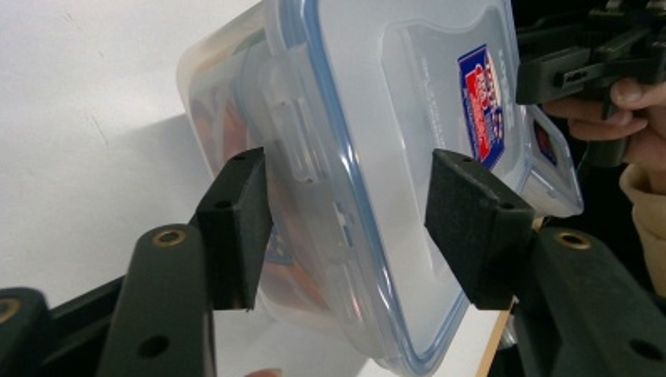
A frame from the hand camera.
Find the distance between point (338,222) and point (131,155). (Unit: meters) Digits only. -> 0.086
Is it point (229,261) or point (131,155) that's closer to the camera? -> point (229,261)
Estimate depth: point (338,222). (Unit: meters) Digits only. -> 0.102
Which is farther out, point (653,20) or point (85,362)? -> point (653,20)
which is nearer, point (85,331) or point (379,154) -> point (85,331)
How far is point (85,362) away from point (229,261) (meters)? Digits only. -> 0.031
